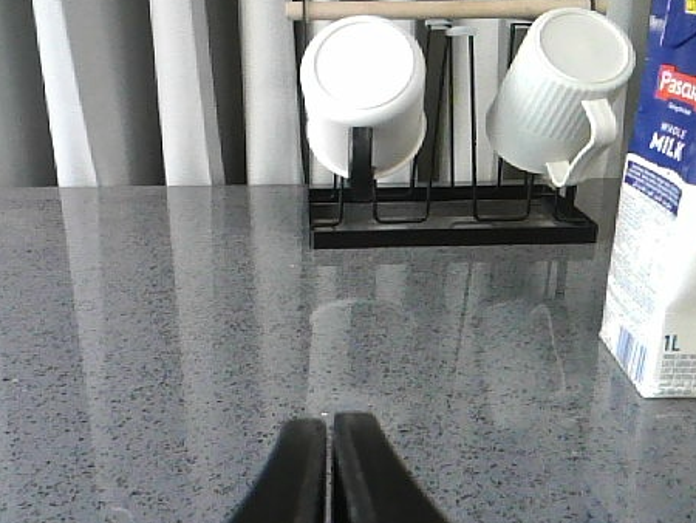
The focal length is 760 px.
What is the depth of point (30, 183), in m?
0.78
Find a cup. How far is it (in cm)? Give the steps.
Location: (551, 116)
Edges: (510, 67), (615, 117)
Span in the image = √((615 − 510)² + (117 − 67)²) = 116 px
Actual span ≈ 8.3 cm
Distance from the camera = focal length × actual span ÷ span in the image = 760 × 8.3 ÷ 116 = 54.4 cm
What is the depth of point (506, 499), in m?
0.30
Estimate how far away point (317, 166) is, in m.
0.75
